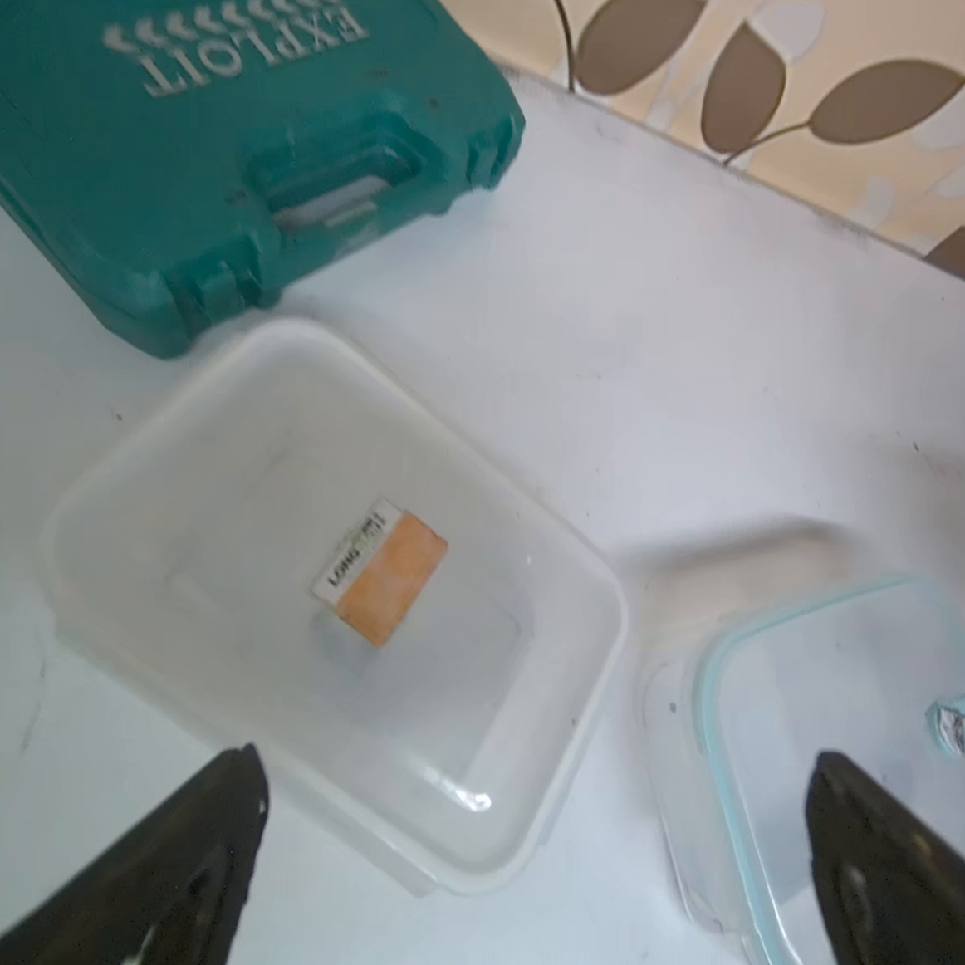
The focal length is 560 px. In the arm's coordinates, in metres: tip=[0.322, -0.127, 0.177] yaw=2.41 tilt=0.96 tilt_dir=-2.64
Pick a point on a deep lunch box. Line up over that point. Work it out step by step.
Deep lunch box: at (237, 575)
Where the gripper would land: (365, 750)
Error right in the image: about -0.060 m
Error up in the image: about 0.064 m
Image right, in the arm's axes = (cos(yaw), sin(yaw)) = (cos(2.41), sin(2.41)) = (-0.744, 0.668)
Image up, in the arm's axes = (-sin(yaw), cos(yaw)) = (-0.668, -0.744)
Move = error right * image right + error up * image up = -0.060 * (-0.744, 0.668) + 0.064 * (-0.668, -0.744) = (0.002, -0.088) m
Goal = tip + move = (0.322, -0.127) + (0.002, -0.088) = (0.324, -0.215) m
Distance to move = sqrt(0.002^2 + (-0.088)^2) = 0.088 m
Already lined up (within 0.02 m)? 0.088 >= 0.02, so no
